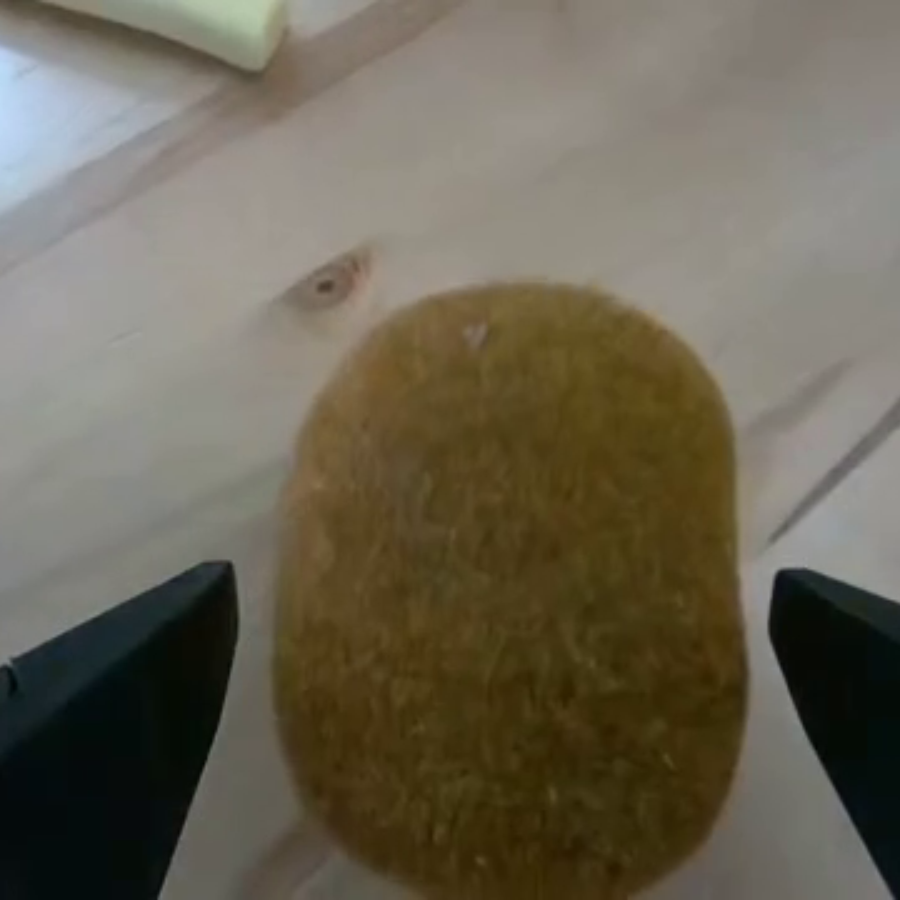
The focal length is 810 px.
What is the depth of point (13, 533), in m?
0.13
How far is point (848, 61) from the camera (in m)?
0.17
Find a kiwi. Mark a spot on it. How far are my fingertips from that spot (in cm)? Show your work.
Where the fingertips would meet: pixel (509, 599), depth: about 11.0 cm
Kiwi: pixel (513, 676), depth: about 8.5 cm
Ahead = object depth - fingertip depth = 8.5 - 11.0 = -2.5 cm
Right of the fingertips: about -0.2 cm
Down from the fingertips: about 0.4 cm
Total distance = sqrt(ahead^2 + right^2 + down^2) = sqrt((-2.5)^2 + (-0.2)^2 + 0.4^2) = 2.5 cm
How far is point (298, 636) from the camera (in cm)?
9.2
